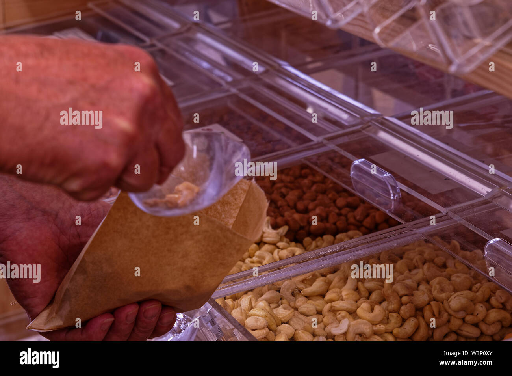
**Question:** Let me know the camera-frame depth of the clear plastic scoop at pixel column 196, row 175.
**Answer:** about 64.6 cm

